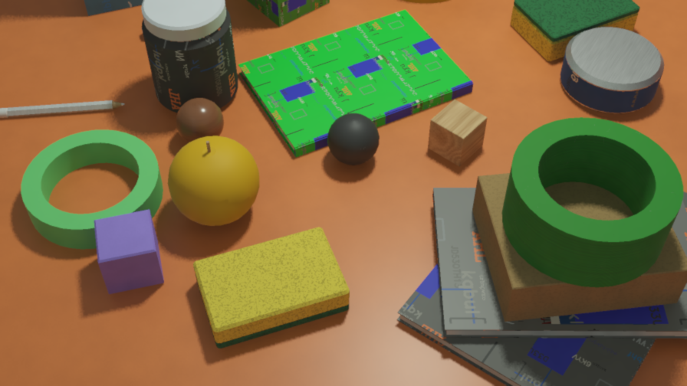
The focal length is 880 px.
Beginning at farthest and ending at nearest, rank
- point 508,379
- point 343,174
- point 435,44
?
point 435,44
point 343,174
point 508,379

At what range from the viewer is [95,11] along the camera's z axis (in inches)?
34.11

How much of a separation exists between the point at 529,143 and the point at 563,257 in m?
0.084

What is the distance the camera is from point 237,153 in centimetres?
66.1

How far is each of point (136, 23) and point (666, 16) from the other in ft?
1.702

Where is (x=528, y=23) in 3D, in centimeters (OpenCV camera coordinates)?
(17.3, -15.9, 82.6)

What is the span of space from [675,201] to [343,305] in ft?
0.770

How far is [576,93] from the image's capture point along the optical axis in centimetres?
77.5

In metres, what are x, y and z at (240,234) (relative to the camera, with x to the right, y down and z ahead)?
(-0.080, 0.032, 0.686)

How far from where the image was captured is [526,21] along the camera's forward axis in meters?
0.828

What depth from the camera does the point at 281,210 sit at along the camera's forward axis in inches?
27.64

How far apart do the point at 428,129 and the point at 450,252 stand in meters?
0.150

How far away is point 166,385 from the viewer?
0.599m

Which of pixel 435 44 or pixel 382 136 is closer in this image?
pixel 382 136

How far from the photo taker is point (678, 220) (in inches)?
26.31

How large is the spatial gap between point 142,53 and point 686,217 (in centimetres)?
49.9

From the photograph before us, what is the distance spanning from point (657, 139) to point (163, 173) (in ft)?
1.372

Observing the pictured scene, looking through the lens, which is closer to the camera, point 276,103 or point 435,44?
point 276,103

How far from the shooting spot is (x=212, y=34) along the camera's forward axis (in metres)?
0.720

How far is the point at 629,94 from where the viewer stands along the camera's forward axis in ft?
2.471

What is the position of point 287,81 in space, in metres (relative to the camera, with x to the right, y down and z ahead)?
(-0.050, -0.099, 0.788)

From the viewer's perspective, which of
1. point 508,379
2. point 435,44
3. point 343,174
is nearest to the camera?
point 508,379
